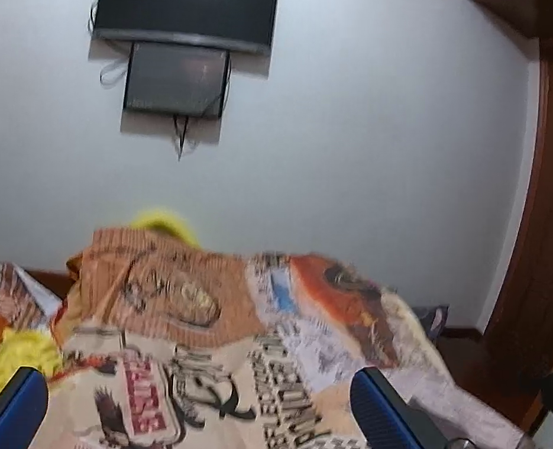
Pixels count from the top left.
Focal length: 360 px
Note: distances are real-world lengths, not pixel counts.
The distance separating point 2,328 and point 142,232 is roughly 17.8 inches.
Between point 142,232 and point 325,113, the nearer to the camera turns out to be point 142,232.
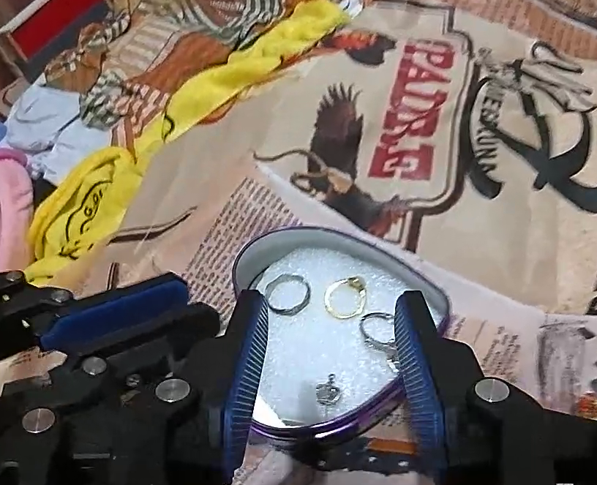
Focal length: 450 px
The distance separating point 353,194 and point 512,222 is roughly 3.7 inches.
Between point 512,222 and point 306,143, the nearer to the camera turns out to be point 512,222.
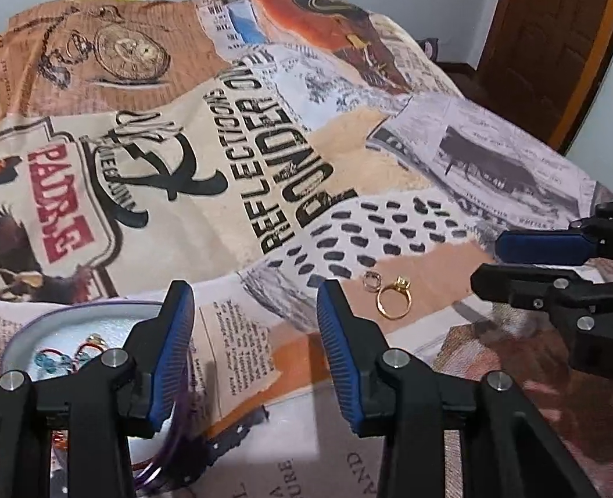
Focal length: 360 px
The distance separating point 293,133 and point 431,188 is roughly 5.1 inches.
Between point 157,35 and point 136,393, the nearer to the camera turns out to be point 136,393.
